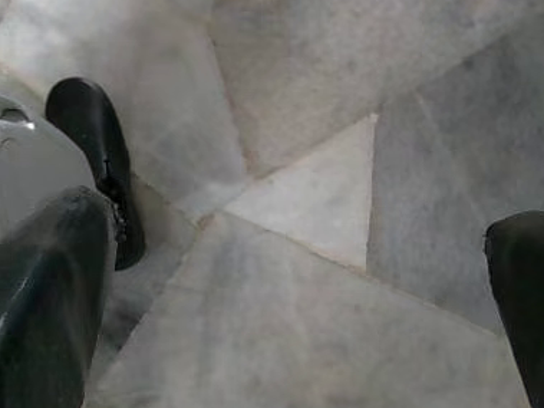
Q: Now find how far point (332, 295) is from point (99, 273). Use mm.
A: Roughly 578mm.
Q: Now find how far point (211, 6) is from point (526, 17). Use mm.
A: Roughly 334mm.
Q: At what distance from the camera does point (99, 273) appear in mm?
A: Roughly 90mm.
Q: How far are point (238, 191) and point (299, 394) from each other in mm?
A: Roughly 249mm.
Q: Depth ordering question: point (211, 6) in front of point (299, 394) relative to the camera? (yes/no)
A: Yes.
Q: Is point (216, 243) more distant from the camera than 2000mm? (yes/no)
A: No.
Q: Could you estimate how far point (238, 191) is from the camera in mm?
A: Roughly 617mm.
